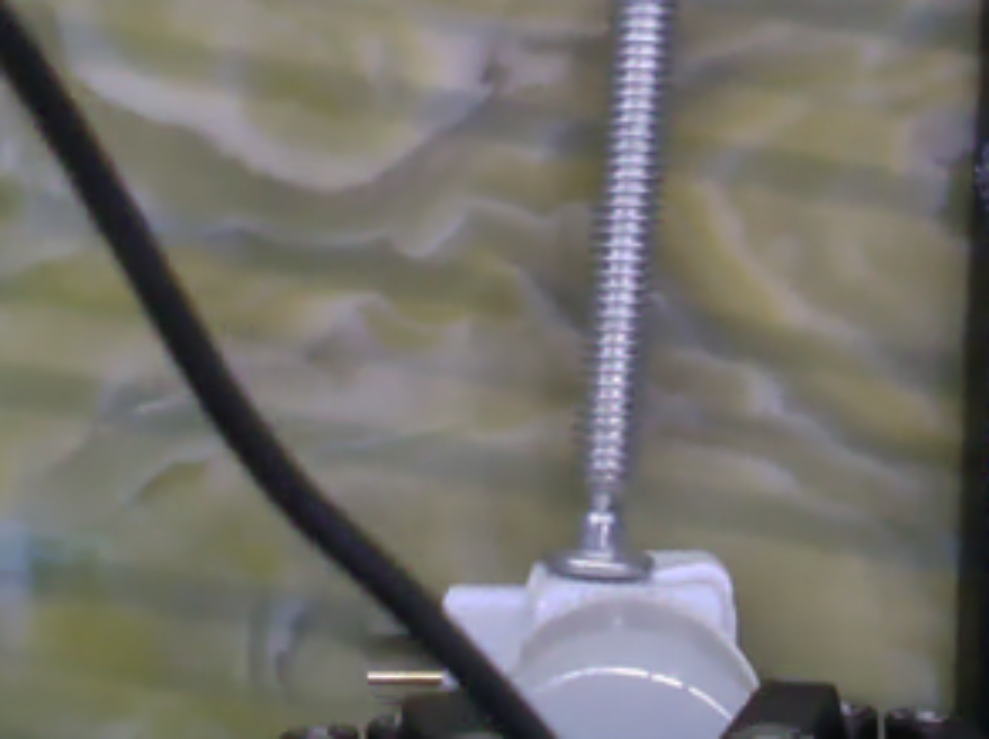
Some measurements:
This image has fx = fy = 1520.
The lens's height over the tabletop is 34.7 cm.
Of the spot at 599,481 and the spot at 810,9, the spot at 810,9 is lower.
